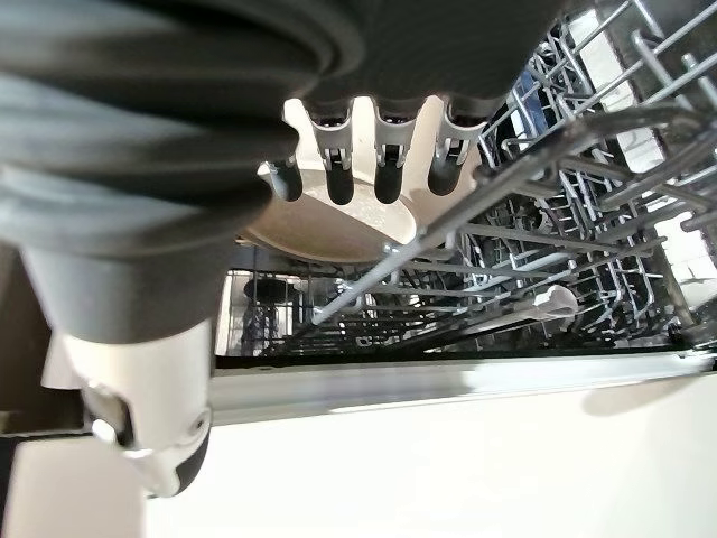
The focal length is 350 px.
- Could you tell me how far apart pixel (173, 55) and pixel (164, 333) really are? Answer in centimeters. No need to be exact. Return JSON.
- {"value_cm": 4}
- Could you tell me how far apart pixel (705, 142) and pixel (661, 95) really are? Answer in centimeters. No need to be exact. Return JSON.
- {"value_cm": 11}
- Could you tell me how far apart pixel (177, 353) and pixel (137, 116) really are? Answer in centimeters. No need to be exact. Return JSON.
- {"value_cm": 4}
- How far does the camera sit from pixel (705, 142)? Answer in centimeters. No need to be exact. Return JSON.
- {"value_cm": 9}
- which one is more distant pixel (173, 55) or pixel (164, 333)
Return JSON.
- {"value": "pixel (164, 333)"}
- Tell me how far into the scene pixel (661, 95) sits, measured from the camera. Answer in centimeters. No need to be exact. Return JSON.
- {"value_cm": 16}
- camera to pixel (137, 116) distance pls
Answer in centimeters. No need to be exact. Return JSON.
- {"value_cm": 4}
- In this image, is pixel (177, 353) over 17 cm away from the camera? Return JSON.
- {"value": false}
